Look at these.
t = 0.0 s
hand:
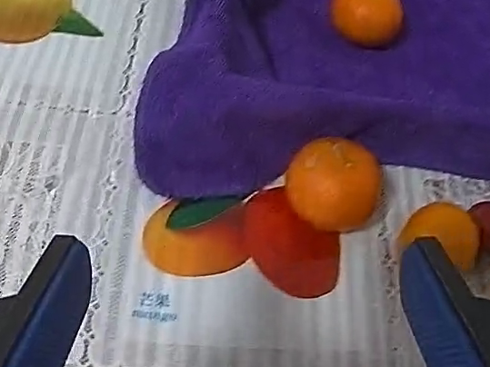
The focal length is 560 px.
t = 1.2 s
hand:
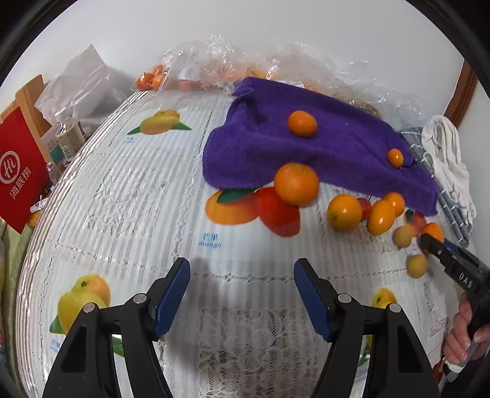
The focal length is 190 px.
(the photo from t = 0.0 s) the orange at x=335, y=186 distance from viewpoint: 21.9 cm.
